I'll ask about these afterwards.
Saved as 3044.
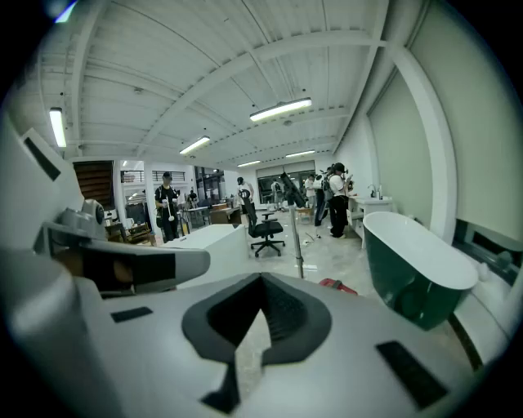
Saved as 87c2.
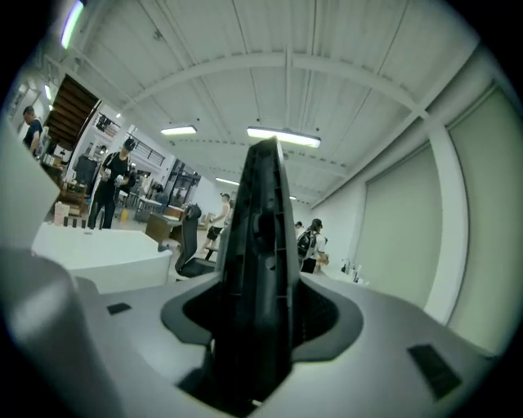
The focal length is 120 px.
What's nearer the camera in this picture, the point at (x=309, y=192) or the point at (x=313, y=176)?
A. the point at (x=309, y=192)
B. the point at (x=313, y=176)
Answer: B
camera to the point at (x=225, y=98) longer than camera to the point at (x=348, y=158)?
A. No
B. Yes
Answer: A
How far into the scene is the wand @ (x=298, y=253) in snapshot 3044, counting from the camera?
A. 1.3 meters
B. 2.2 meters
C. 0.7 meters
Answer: C
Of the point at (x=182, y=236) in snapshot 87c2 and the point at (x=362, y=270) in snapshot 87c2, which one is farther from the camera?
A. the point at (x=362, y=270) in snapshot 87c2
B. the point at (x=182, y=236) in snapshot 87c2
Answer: A
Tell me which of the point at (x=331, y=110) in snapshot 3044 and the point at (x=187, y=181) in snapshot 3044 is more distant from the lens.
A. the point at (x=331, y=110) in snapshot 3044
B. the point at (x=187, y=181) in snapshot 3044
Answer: B
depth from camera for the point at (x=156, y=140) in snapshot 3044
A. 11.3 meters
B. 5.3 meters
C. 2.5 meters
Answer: C
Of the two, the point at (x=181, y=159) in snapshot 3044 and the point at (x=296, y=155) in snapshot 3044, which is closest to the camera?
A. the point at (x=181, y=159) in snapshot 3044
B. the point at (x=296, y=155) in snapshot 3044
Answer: A
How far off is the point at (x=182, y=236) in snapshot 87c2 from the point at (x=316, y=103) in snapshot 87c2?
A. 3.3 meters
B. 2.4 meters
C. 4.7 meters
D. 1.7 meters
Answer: B
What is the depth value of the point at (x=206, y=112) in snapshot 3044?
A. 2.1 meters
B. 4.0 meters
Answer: A
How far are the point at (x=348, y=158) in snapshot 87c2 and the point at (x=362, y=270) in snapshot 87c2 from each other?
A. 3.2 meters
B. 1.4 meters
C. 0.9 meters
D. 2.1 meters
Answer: D
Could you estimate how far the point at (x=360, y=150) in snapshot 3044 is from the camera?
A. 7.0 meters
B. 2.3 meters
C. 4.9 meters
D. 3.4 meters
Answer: B
